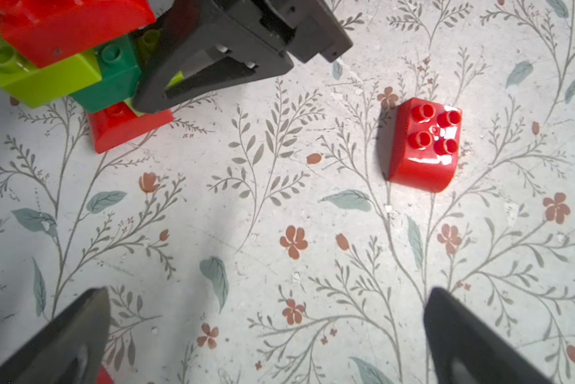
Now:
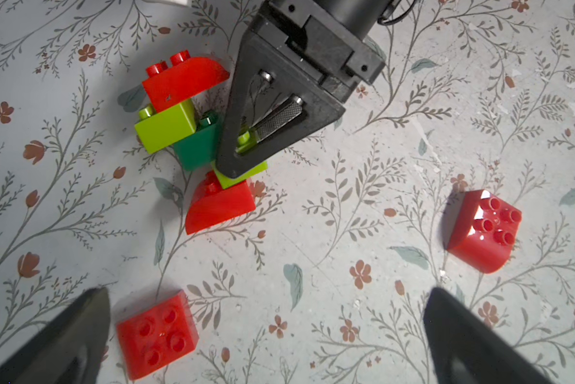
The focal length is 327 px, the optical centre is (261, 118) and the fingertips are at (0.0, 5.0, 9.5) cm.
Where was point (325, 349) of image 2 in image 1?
[270, 342]
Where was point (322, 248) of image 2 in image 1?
[241, 227]
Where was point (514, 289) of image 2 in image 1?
[473, 199]
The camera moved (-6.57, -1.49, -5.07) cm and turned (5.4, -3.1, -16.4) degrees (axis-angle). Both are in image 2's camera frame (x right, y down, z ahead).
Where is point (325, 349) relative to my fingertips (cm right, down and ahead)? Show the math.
Match in image 1: (270, 342)
Lens distortion: small
Corrected for the turn = (270, 342) rotated by (-5.4, 3.1, 16.4) degrees = (216, 385)
Shift in x = 216 − 325 = -109 px
Pixels from centre = 216 − 261 = -45 px
Depth = (focal length × move right − pixels from centre × move ahead) / shift = (327 × (-6.57) − (-45) × (-5.07)) / (-109) = (-2148.39 − 228.15) / (-109) = -2376.54 / (-109) = 21.8 cm
Right of the camera ≈ 4.3 cm
Down from the camera ≈ 14.4 cm
Offset = (right, down, depth) − fingertips = (4.3, 14.4, 21.8) − (0.0, 5.0, 9.5) = (4.3, 9.4, 12.3) cm
Between the fingers? no
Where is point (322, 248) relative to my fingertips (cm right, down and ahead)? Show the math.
Match in image 1: (241, 227)
Lens distortion: small
Corrected for the turn = (241, 227) rotated by (-5.4, 3.1, 16.4) degrees = (223, 253)
Shift in x = 223 − 322 = -99 px
Pixels from centre = 223 − 261 = -38 px
Depth = (focal length × move right − pixels from centre × move ahead) / shift = (327 × (-6.57) − (-38) × (-5.07)) / (-99) = (-2148.39 − 192.66) / (-99) = -2341.05 / (-99) = 23.6 cm
Right of the camera ≈ 4.4 cm
Down from the camera ≈ 8.7 cm
Offset = (right, down, depth) − fingertips = (4.4, 8.7, 23.6) − (0.0, 5.0, 9.5) = (4.4, 3.7, 14.1) cm
Between the fingers? no
